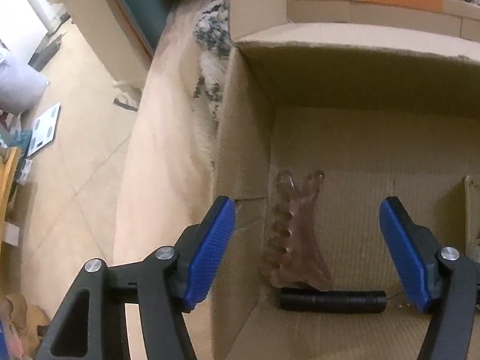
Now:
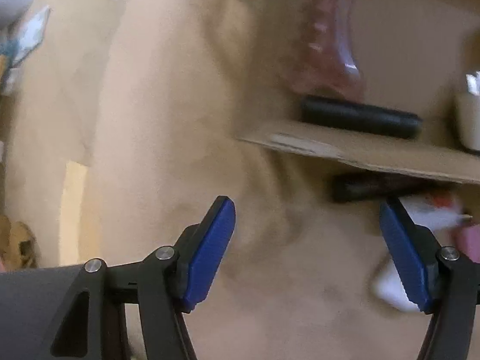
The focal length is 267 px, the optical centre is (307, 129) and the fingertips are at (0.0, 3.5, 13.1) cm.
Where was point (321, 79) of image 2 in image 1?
[292, 275]
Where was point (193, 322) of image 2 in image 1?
out of view
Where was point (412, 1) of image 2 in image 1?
[377, 183]
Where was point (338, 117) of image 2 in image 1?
[309, 305]
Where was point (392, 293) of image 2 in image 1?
out of view
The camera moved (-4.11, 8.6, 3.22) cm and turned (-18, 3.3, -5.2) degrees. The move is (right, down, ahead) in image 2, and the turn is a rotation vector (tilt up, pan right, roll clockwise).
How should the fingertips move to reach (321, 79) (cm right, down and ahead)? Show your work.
Match in image 1: (292, 275)
Lens distortion: too large to triangulate
Depth ≈ 18.9 cm
Right of the camera = (x - centre x) × depth / focal length = (321 - 307) × 18.9 / 267 = 1.0 cm
Down from the camera = (y - centre y) × depth / focal length = (79 - 129) × 18.9 / 267 = -3.5 cm
From the fingertips = (right, down, depth) - fingertips = (1.0, -3.5, 18.9) - (0.0, 3.5, 13.1) = (1.0, -7.0, 5.8) cm
Between the fingers? no
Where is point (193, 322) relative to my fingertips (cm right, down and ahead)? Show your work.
Match in image 1: out of view, so can't triangulate
Depth ≈ 14.8 cm
Right of the camera ≈ -8.6 cm
Down from the camera ≈ 14.5 cm
From the fingertips = (right, down, depth) - fingertips = (-8.6, 14.5, 14.8) - (0.0, 3.5, 13.1) = (-8.6, 11.0, 1.7) cm
Between the fingers? no
